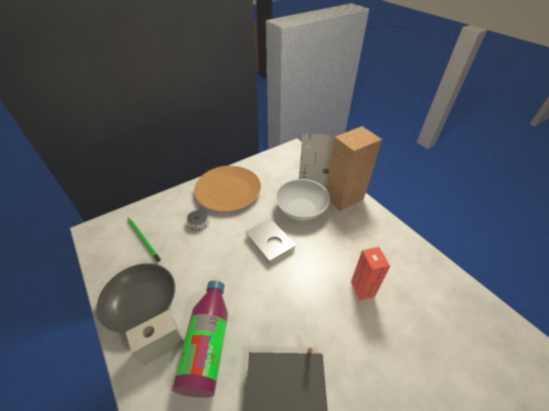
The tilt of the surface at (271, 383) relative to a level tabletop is 0 degrees.
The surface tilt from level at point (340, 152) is 90 degrees.
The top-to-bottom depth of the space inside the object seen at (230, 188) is 1.2 centimetres.
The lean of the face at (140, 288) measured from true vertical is 89 degrees.
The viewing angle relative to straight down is 44 degrees.
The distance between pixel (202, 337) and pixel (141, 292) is 17.5 centimetres.
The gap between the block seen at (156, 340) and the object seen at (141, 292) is 0.8 centimetres.
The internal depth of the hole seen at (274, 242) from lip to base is 0.8 centimetres.
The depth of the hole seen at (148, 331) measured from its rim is 2.8 centimetres.
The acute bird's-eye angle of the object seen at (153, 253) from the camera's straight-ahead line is 41 degrees.
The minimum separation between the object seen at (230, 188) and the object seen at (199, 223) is 1.2 centimetres.
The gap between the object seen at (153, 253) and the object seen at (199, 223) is 8.2 centimetres.
